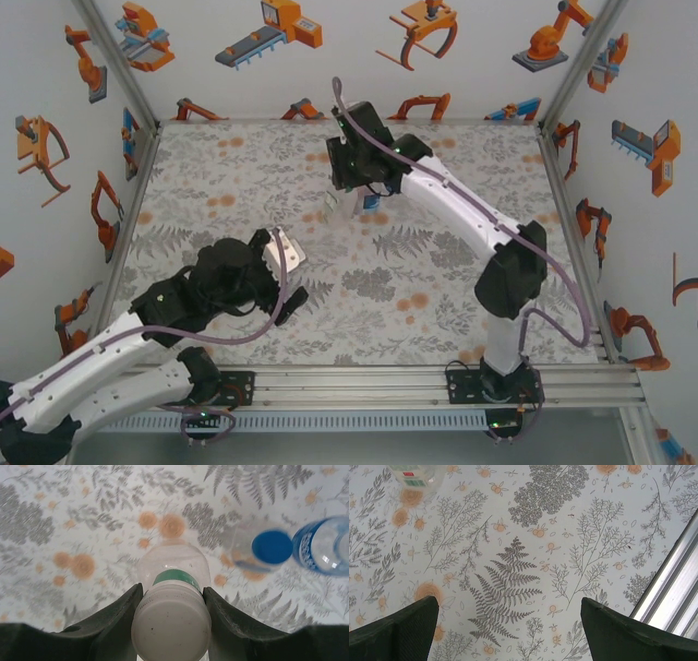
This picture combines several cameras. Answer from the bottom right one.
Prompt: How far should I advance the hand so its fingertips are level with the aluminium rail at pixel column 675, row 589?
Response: 0.098m.

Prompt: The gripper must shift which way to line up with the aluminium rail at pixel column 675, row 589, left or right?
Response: Right.

